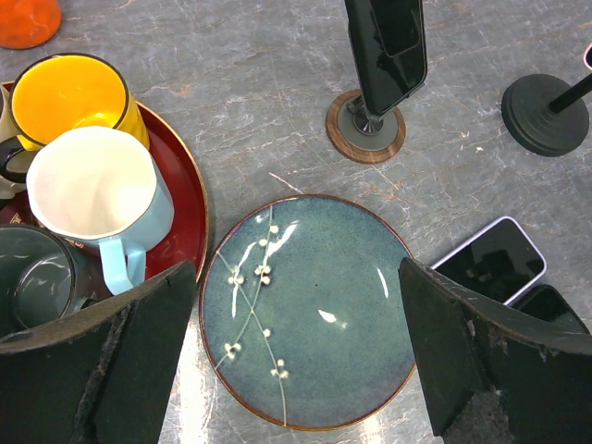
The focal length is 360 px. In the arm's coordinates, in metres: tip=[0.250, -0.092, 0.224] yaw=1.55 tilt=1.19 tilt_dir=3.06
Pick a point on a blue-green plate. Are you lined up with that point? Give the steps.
Blue-green plate: at (305, 335)
Where the gripper would land if it went straight down: (269, 308)
Error right in the picture ≈ 0.035 m
Error up in the picture ≈ -0.025 m
Picture right, in the arm's axes = (cos(yaw), sin(yaw)) = (cos(1.55), sin(1.55)) = (0.021, 1.000)
Picture up, in the arm's axes = (-sin(yaw), cos(yaw)) = (-1.000, 0.021)
Move = error right × picture right + error up × picture up = 0.035 × (0.021, 1.000) + (-0.025) × (-1.000, 0.021) = (0.026, 0.034) m
New position = tip + move = (0.250, -0.092) + (0.026, 0.034) = (0.276, -0.058) m
Length of the move = √(0.026² + 0.034²) = 0.043 m
Lined up (within 0.02 m)? 0.043 ≥ 0.02, so no
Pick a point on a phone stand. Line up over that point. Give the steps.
Phone stand: at (366, 139)
Where the gripper would land if it went straight down: (269, 308)
Error right in the picture ≈ 0.104 m
Error up in the picture ≈ 0.183 m
Picture right, in the arm's axes = (cos(yaw), sin(yaw)) = (cos(1.55), sin(1.55)) = (0.021, 1.000)
Picture up, in the arm's axes = (-sin(yaw), cos(yaw)) = (-1.000, 0.021)
Move = error right × picture right + error up × picture up = 0.104 × (0.021, 1.000) + 0.183 × (-1.000, 0.021) = (-0.181, 0.108) m
New position = tip + move = (0.250, -0.092) + (-0.181, 0.108) = (0.069, 0.016) m
Length of the move = √((-0.181)² + 0.108²) = 0.211 m
Lined up to begin with (within 0.02 m)? 0.211 ≥ 0.02, so no
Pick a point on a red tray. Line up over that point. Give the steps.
Red tray: at (186, 242)
Where the gripper would land if it went straight down: (269, 308)
Error right in the picture ≈ -0.081 m
Error up in the picture ≈ 0.060 m
Picture right, in the arm's axes = (cos(yaw), sin(yaw)) = (cos(1.55), sin(1.55)) = (0.021, 1.000)
Picture up, in the arm's axes = (-sin(yaw), cos(yaw)) = (-1.000, 0.021)
Move = error right × picture right + error up × picture up = -0.081 × (0.021, 1.000) + 0.060 × (-1.000, 0.021) = (-0.062, -0.080) m
New position = tip + move = (0.250, -0.092) + (-0.062, -0.080) = (0.188, -0.172) m
Length of the move = √((-0.062)² + (-0.080)²) = 0.101 m
Lined up to begin with (within 0.02 m)? 0.101 ≥ 0.02, so no
